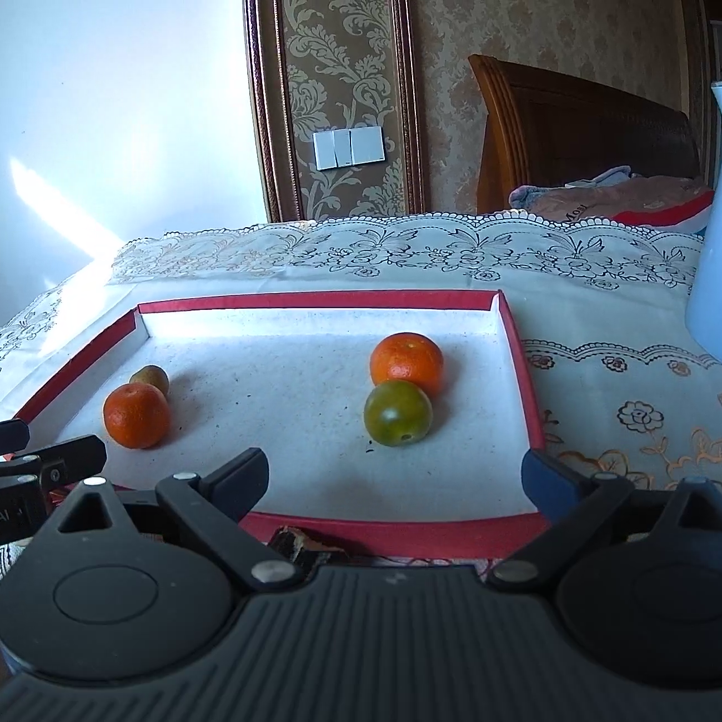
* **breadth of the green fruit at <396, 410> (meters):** 0.034
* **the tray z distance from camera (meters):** 0.276
